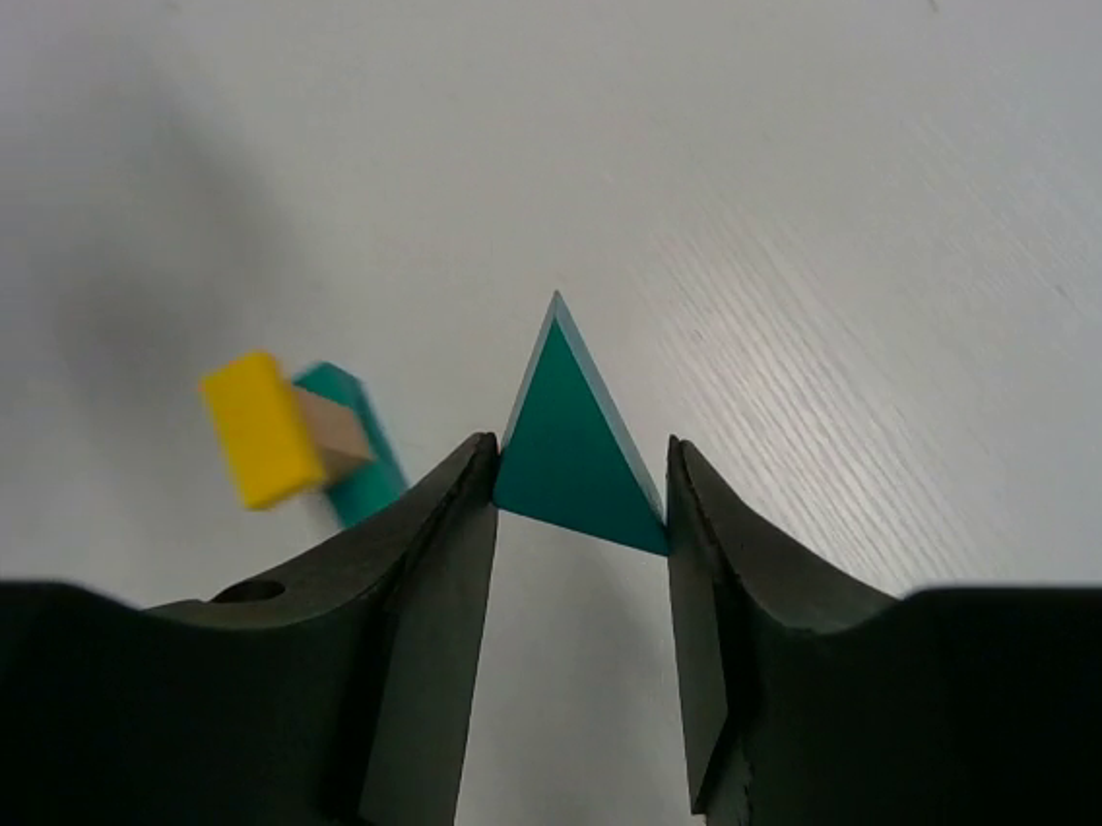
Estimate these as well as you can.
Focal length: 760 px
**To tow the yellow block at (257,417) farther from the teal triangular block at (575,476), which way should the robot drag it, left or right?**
Left

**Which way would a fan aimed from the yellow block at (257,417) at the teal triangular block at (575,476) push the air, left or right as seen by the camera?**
Right

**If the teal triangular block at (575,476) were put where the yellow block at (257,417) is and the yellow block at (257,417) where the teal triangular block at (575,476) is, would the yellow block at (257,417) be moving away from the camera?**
No

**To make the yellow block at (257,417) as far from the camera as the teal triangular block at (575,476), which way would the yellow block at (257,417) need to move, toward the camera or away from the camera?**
Toward the camera

